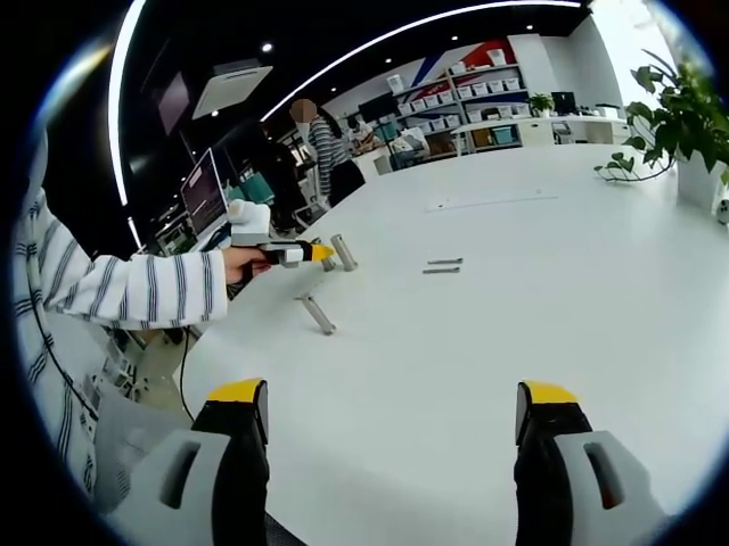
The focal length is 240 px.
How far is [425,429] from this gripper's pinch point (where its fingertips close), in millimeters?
75

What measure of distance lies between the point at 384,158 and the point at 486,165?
334.9cm

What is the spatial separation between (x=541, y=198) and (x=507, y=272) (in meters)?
0.247

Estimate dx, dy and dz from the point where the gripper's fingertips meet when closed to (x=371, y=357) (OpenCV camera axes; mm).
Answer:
(-13, 22, 120)

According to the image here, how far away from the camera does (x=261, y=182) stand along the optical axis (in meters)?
1.602

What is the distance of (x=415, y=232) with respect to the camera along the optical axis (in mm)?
451

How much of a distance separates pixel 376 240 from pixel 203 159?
0.648 metres

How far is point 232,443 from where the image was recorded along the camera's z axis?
76 mm

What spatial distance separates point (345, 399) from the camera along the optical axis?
21.3 cm

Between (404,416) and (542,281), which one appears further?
(542,281)

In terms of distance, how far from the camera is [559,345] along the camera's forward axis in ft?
0.539

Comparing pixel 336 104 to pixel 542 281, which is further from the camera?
pixel 336 104

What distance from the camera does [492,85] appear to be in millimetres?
3191

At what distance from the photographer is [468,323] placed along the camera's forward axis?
23.3cm

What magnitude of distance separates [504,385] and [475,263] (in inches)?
7.08

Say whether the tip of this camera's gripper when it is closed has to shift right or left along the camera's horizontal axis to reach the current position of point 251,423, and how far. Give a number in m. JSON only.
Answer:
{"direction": "left", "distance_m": 0.071}

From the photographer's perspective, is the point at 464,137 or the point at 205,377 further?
the point at 464,137

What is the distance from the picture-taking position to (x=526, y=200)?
1.292ft

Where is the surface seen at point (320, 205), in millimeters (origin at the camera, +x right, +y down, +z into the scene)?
(-579, -716, 2228)

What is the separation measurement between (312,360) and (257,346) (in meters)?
0.132

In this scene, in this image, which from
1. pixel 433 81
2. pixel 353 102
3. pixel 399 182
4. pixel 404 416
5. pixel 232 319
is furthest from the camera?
pixel 353 102

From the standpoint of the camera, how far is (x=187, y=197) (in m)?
0.685

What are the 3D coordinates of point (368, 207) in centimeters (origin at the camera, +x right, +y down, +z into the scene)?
(-3.6, -21.9, 72.2)

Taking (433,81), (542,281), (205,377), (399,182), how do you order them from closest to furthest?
(542,281) < (205,377) < (399,182) < (433,81)

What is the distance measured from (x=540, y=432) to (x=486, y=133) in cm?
519.8

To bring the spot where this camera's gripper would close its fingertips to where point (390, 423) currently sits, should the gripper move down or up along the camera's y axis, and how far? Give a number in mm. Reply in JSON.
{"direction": "down", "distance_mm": 60}

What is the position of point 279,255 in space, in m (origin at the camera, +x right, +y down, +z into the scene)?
(-0.163, -0.038, 0.367)
